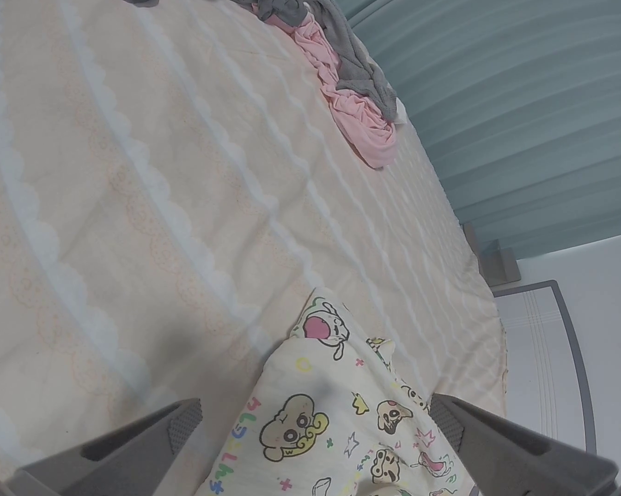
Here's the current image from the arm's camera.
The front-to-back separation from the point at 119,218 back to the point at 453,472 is 0.054 m.
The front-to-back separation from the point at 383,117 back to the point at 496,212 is 0.903 m.
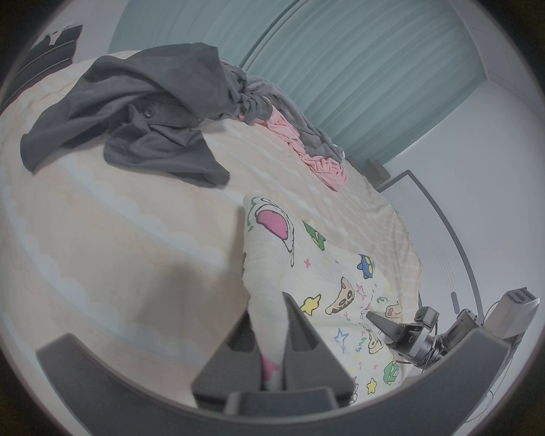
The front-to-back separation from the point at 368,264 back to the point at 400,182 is 0.976 m.
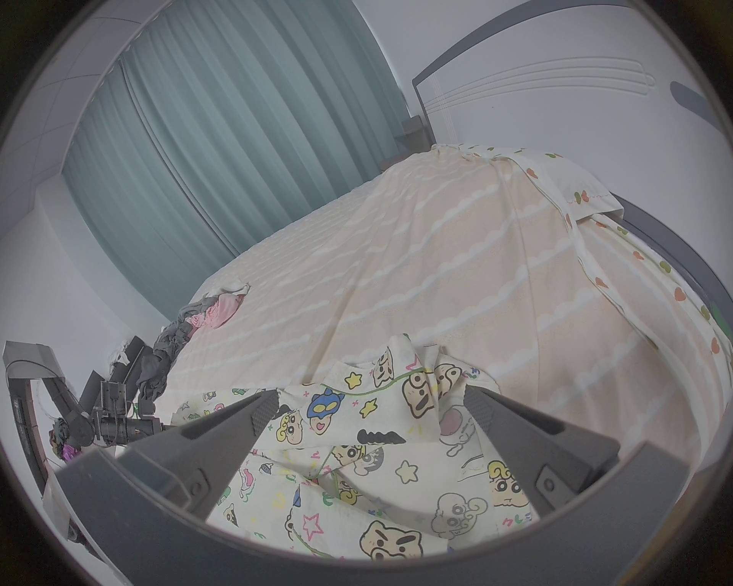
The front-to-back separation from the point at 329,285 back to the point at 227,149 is 0.596 m.
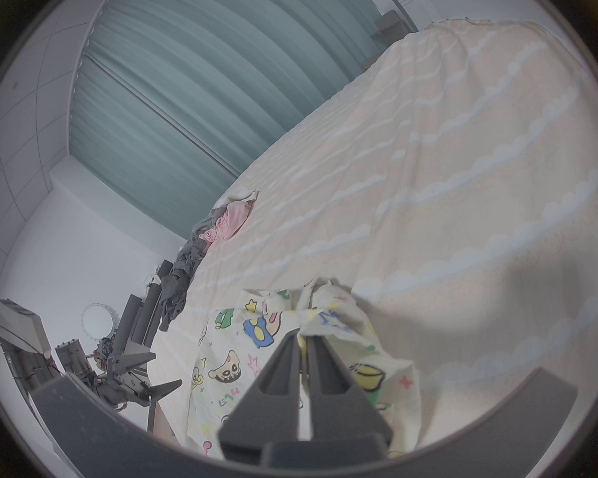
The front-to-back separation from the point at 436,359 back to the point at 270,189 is 0.437 m.
